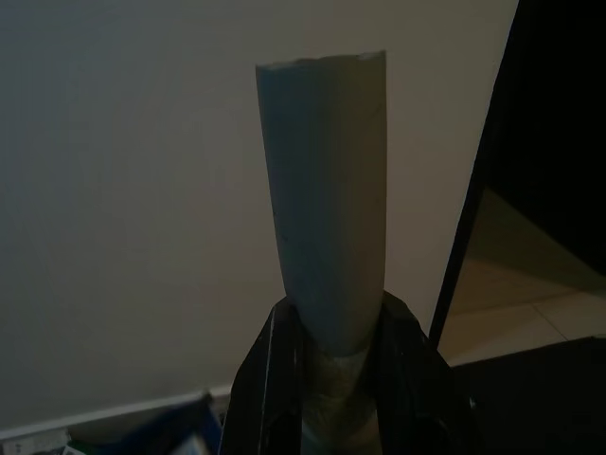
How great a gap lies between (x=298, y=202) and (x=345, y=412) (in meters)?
0.053

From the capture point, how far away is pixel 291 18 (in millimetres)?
416

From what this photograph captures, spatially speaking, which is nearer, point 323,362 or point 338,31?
point 323,362

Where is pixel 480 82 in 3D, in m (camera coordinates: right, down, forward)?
(0.232, -0.182, 0.493)

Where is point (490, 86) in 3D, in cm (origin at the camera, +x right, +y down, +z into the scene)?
(24.7, -17.9, 49.9)

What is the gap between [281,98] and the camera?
0.062 metres

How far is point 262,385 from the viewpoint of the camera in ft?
0.221

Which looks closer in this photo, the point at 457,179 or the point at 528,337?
the point at 457,179

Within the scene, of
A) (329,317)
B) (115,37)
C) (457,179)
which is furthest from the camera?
(457,179)

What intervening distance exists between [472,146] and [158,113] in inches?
16.47

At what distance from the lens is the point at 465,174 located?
1.853 ft

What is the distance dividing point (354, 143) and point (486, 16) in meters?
0.497

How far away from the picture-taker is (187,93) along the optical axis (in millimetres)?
435

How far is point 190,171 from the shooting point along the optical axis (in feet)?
1.578

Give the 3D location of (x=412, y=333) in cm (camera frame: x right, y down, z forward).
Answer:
(2.2, 2.2, 7.7)

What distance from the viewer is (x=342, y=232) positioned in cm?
6.9

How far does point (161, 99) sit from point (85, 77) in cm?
7.7

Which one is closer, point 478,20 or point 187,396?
point 478,20

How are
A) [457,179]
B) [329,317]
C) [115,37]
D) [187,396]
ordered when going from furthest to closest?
1. [187,396]
2. [457,179]
3. [115,37]
4. [329,317]

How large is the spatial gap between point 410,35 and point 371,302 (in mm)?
451

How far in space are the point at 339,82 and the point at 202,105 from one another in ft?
1.371

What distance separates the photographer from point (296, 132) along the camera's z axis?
6.2cm

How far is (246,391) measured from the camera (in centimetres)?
6.8
